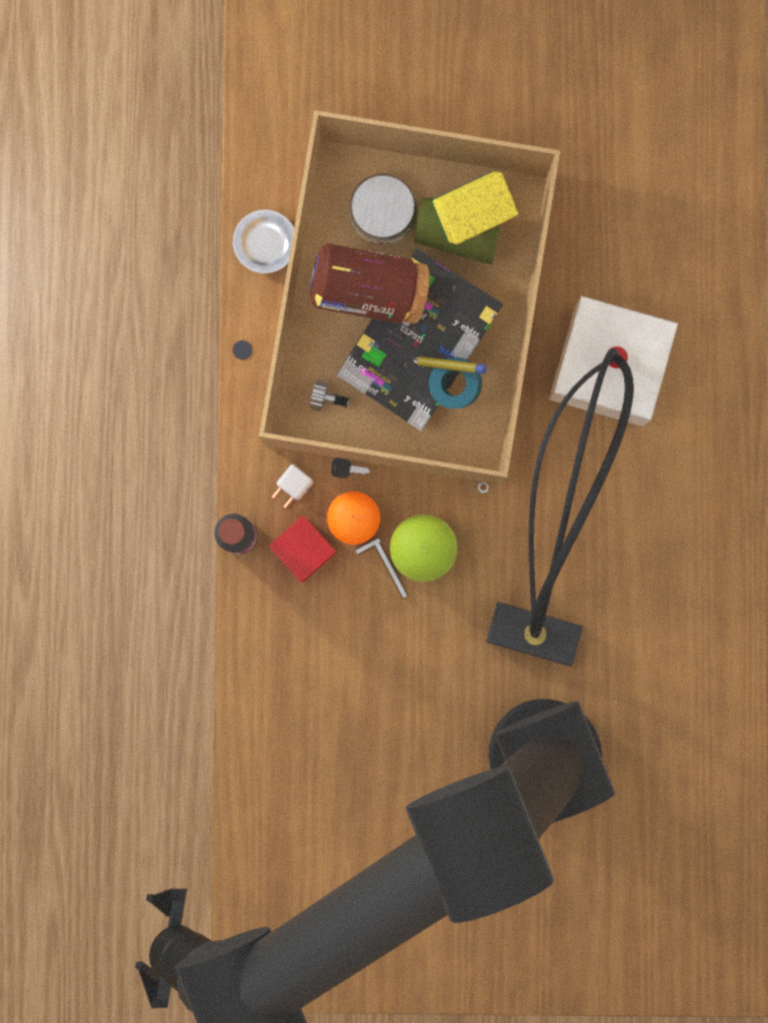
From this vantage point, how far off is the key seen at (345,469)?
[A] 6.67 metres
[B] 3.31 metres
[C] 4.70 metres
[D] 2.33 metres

D

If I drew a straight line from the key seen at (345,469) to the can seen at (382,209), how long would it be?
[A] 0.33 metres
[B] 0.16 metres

A

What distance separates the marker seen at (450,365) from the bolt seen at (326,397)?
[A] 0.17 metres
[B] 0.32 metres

A

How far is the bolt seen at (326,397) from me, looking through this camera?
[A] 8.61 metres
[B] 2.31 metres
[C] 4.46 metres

B

